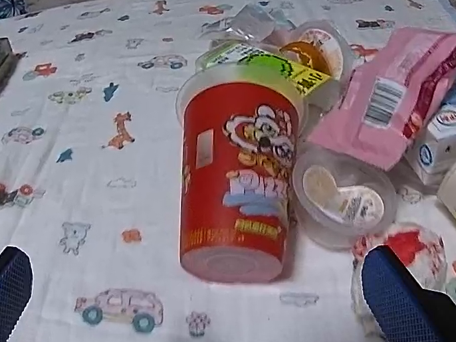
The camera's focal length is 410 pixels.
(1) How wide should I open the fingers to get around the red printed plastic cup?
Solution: 0.061 m or so.
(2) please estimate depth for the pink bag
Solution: Around 0.225 m.
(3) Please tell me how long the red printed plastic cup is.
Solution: It's about 0.131 m long.
